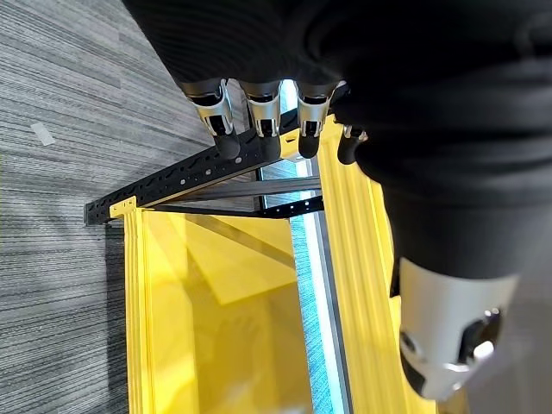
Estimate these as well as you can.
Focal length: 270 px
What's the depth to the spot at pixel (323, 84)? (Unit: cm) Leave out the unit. 10.5
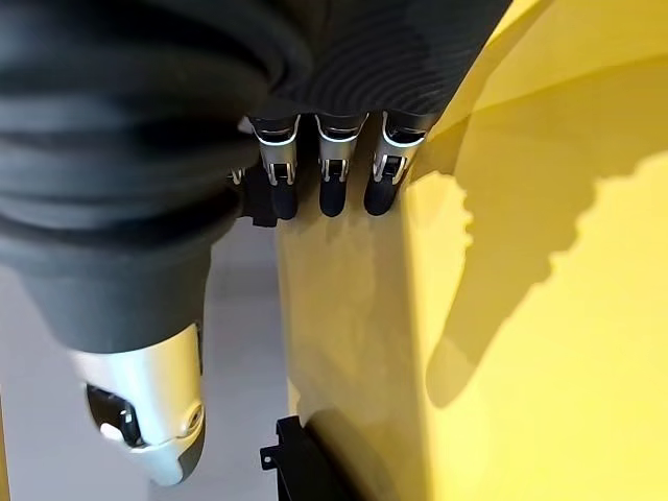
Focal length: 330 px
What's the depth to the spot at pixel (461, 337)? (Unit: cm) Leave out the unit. 10.1
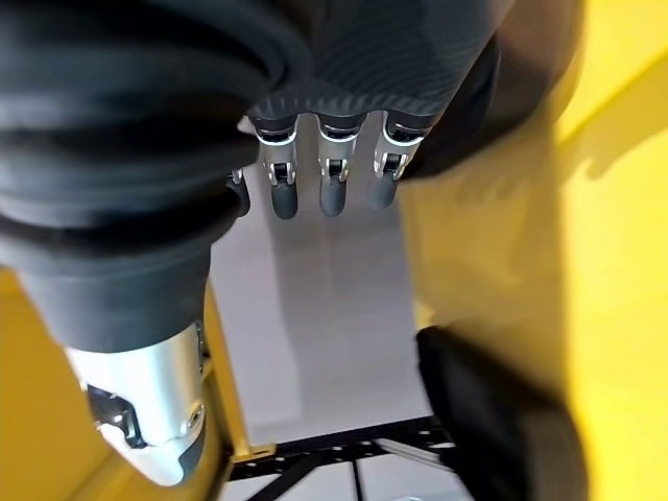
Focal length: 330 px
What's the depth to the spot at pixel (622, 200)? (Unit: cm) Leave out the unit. 15.2
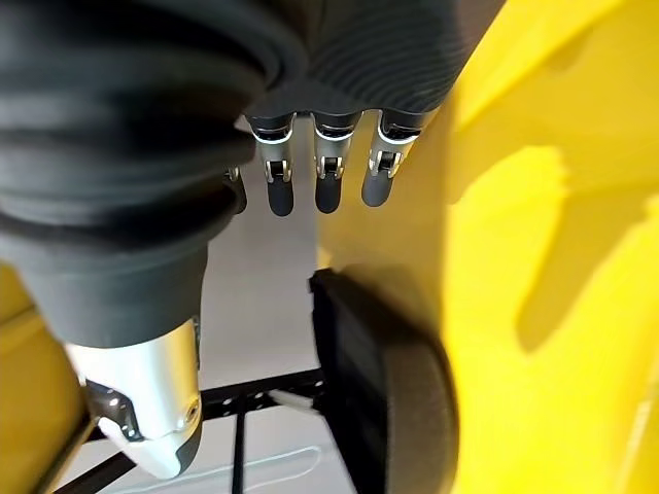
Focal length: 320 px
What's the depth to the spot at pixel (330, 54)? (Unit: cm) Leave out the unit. 6.7
